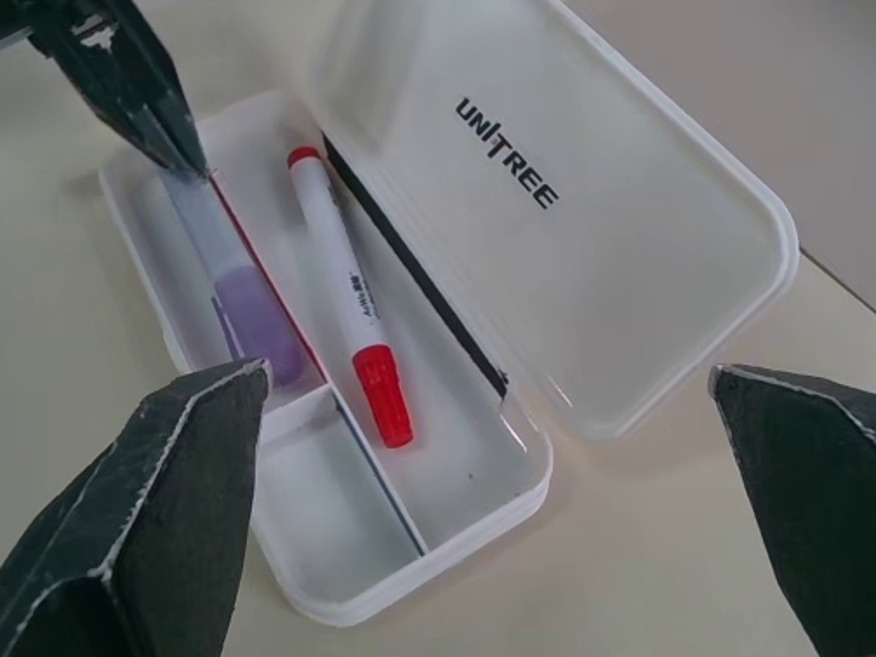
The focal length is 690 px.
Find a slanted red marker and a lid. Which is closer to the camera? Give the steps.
Slanted red marker: pixel (343, 289), depth ≈ 23.4 cm
Lid: pixel (560, 186), depth ≈ 20.8 cm
Depths: 20.8 < 23.4
Closer to the camera: lid
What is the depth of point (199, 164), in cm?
24.9
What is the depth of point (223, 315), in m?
0.225
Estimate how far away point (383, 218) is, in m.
0.254
